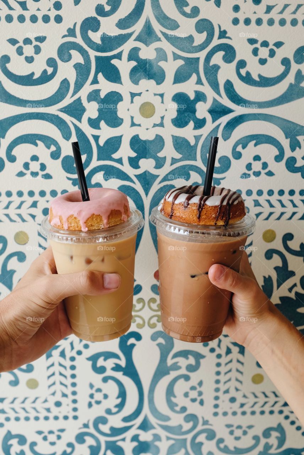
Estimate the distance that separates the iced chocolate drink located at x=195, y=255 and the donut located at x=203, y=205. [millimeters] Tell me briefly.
Looks like 48mm.

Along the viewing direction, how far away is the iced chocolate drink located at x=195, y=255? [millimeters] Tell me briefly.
Looks like 434mm.

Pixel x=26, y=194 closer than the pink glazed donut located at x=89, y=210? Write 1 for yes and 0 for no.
0

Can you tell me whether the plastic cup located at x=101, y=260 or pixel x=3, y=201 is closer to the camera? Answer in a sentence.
It's the plastic cup located at x=101, y=260.

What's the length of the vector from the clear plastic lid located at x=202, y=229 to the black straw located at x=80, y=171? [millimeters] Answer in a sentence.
My estimate is 133mm.

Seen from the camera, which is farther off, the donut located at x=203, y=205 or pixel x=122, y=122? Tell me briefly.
Looks like pixel x=122, y=122.

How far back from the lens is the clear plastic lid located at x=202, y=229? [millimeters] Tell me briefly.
424mm or so.

